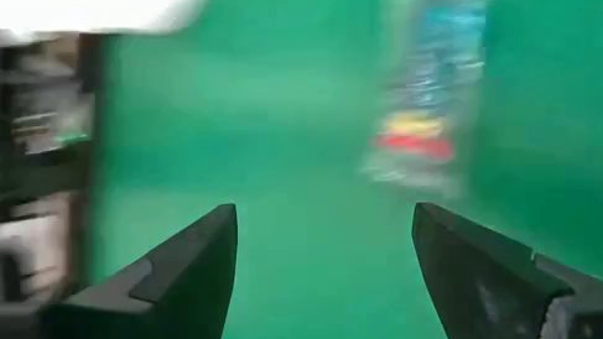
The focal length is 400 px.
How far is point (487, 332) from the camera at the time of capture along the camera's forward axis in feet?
0.249

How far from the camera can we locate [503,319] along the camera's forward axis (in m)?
0.071

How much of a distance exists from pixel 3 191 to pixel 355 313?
319 millimetres

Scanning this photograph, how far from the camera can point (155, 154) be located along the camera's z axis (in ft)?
0.996

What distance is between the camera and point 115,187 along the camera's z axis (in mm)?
370

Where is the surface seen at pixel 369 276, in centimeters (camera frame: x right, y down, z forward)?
(2.7, 4.3, 16.3)

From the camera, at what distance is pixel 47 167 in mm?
353

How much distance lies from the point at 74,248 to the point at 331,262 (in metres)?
0.355

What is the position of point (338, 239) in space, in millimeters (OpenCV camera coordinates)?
(16, 30, 174)

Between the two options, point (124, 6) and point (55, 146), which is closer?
point (124, 6)

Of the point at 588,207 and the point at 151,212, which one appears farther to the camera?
the point at 151,212

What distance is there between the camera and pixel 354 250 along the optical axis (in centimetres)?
16.8

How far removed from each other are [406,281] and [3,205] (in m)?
0.341

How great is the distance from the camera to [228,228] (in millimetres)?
90

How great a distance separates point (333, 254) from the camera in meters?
0.177

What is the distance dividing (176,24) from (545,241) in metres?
0.245

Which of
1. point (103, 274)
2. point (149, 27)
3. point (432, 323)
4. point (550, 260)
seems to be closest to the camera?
point (550, 260)
